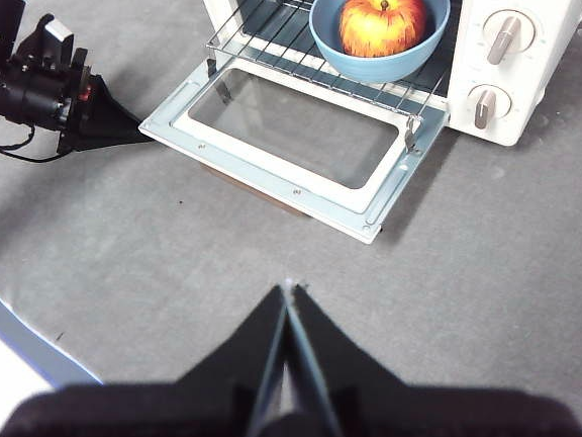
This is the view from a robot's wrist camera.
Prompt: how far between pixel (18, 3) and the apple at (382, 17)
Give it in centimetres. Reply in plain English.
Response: The straight-line distance between pixel (18, 3) and the apple at (382, 17) is 32.8 cm.

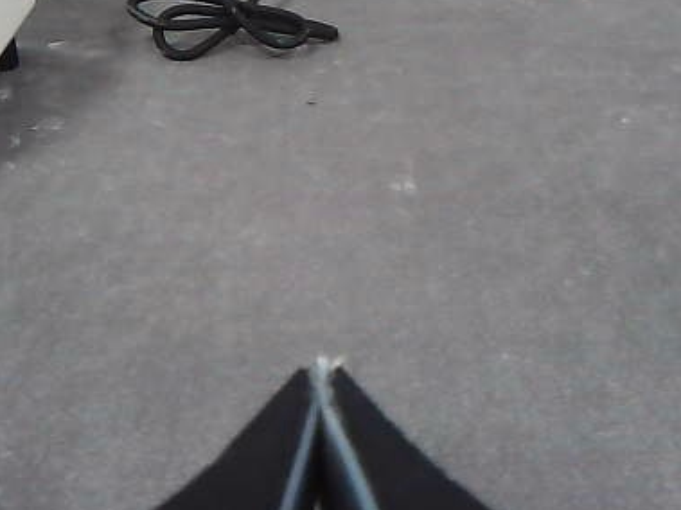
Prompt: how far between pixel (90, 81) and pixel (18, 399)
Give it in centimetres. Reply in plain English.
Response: The straight-line distance between pixel (90, 81) and pixel (18, 399) is 27.5 cm.

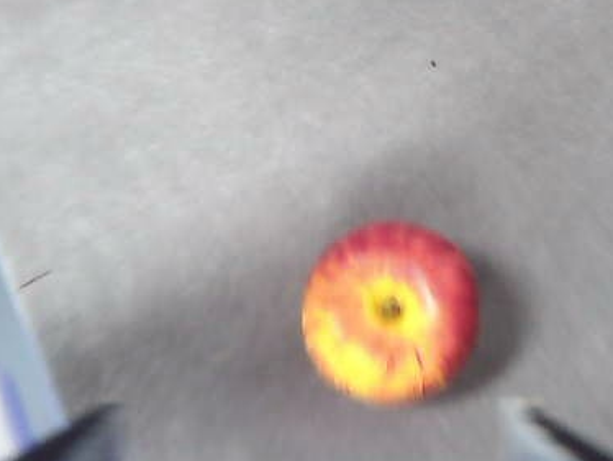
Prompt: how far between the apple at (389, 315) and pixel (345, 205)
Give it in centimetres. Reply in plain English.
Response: The straight-line distance between the apple at (389, 315) and pixel (345, 205) is 9.8 cm.

